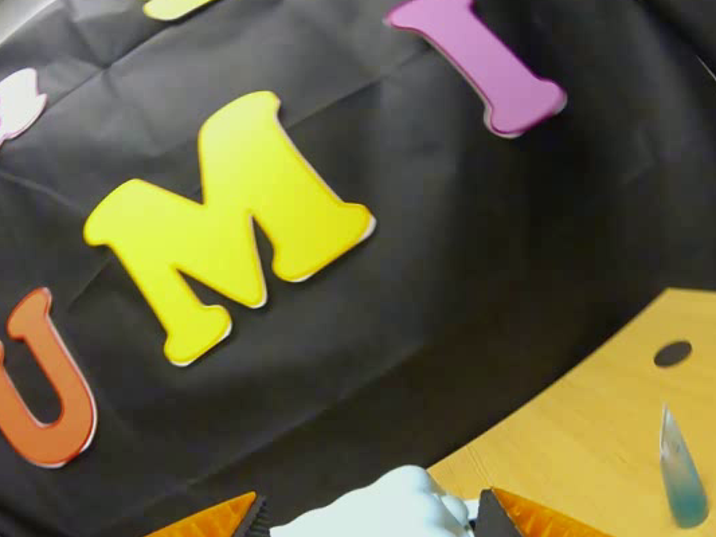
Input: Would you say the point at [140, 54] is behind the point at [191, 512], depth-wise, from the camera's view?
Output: Yes.
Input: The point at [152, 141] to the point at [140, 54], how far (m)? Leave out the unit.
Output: 0.226
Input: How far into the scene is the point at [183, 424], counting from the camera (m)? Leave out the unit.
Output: 0.511
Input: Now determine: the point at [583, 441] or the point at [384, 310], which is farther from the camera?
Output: point at [384, 310]
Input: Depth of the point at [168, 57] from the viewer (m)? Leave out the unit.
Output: 0.568
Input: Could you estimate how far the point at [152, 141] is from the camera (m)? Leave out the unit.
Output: 0.545
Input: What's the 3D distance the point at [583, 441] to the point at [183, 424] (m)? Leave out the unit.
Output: 0.511
